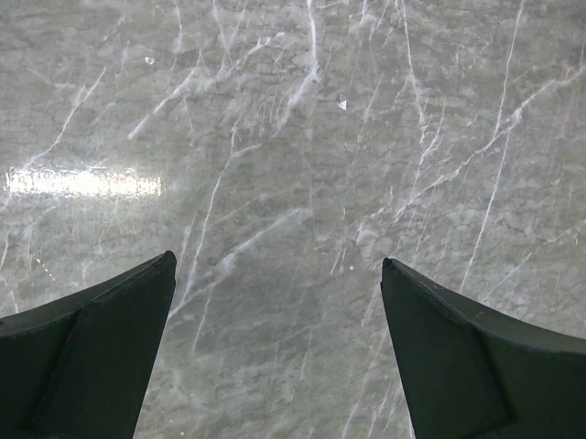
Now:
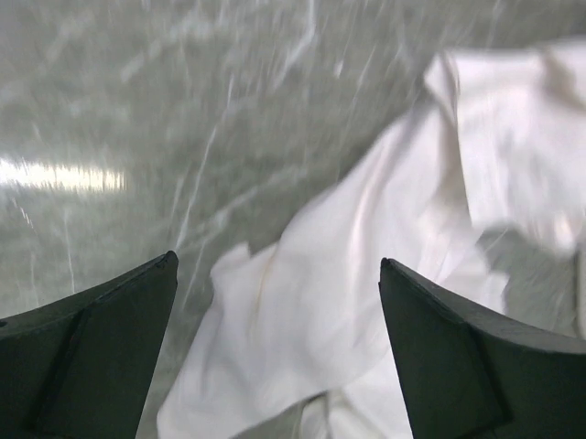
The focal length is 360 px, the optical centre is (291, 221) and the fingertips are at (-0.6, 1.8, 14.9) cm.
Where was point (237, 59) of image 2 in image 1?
[239, 108]
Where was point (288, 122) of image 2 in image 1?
[292, 163]
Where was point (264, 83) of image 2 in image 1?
[266, 128]
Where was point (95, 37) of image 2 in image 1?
[104, 103]
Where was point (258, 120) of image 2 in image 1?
[262, 163]
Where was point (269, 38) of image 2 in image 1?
[271, 83]
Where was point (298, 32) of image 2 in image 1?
[300, 74]
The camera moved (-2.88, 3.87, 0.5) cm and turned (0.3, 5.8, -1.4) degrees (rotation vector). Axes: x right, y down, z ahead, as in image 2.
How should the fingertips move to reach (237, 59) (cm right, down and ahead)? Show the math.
In image 1: (239, 108)
Lens distortion: small
Without the rotation = (239, 108) rotated by (-0.3, -5.8, 1.4) degrees = (204, 106)
Parallax in y = 106 − 59 = 47 px
Pixels from centre = 106 − 221 = -115 px
Depth = (focal length × move down − pixels from centre × move ahead) ÷ parallax = (360 × 3.87 − (-115) × 0.5) ÷ 47 = (1393.2 − (-57.5)) ÷ 47 = 1450.7 ÷ 47 = 30.9 cm
Right of the camera = (x − centre x) × depth ÷ focal length = (237 − 291) × 30.9 ÷ 360 = -4.6 cm
Down from the camera = (y − centre y) × depth ÷ focal length = (59 − 221) × 30.9 ÷ 360 = -13.9 cm
Offset = (right, down, depth) − fingertips = (-4.6, -13.9, 30.9) − (-0.6, 1.8, 14.9) = (-4.0, -15.7, 16.0) cm
Between the fingers? no
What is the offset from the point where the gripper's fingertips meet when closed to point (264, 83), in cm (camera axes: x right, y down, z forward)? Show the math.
In image 1: (266, 128)
Lens distortion: small
Without the rotation = (266, 128) rotated by (-0.3, -5.8, 1.4) degrees = (231, 128)
Parallax in y = 128 − 83 = 45 px
Pixels from centre = 128 − 221 = -93 px
Depth = (focal length × move down − pixels from centre × move ahead) ÷ parallax = (360 × 3.87 − (-93) × 0.5) ÷ 45 = (1393.2 − (-46.5)) ÷ 45 = 1439.7 ÷ 45 = 32.0 cm
Right of the camera ≈ -2.5 cm
Down from the camera ≈ -12.4 cm
Offset = (right, down, depth) − fingertips = (-2.5, -12.4, 32.0) − (-0.6, 1.8, 14.9) = (-1.9, -14.2, 17.1) cm
Between the fingers? no
